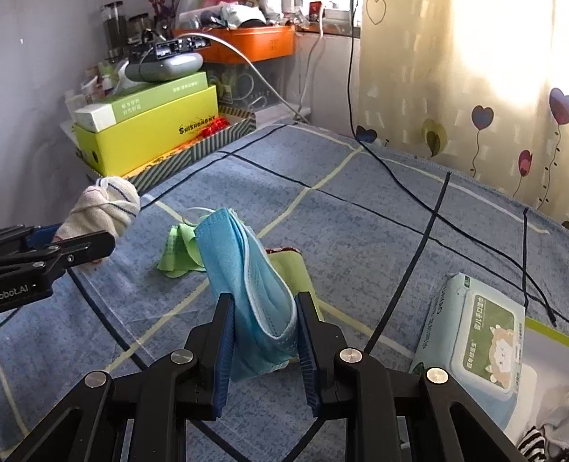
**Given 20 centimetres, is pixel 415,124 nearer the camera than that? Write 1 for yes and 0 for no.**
0

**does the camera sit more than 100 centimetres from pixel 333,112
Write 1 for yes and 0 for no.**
0

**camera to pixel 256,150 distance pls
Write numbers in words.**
Forty-nine centimetres.

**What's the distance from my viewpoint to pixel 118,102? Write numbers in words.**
Thirty-seven centimetres.

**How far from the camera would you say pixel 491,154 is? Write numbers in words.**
Forty-one centimetres.

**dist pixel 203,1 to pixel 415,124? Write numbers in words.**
Fifty-six centimetres.

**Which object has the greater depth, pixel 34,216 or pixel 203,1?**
Pixel 34,216.

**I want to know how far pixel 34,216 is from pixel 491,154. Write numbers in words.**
One hundred forty-two centimetres.

